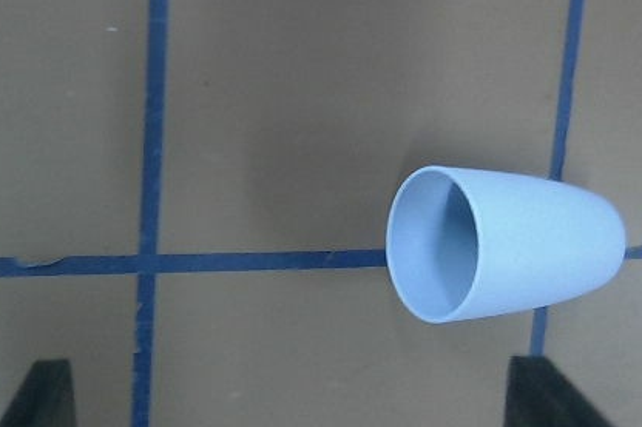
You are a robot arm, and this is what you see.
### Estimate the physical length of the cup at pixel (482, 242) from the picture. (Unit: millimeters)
122

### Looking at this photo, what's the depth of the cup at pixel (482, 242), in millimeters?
329

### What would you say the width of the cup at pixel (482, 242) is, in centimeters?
6.8

